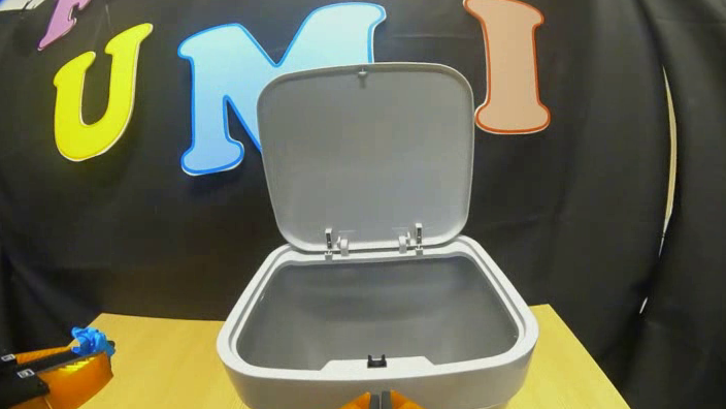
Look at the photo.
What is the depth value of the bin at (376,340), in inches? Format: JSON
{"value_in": 15}
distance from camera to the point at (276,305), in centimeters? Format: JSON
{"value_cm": 29}
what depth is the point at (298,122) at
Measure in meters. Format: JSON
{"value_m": 0.29}
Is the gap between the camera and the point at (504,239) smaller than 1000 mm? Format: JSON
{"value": true}
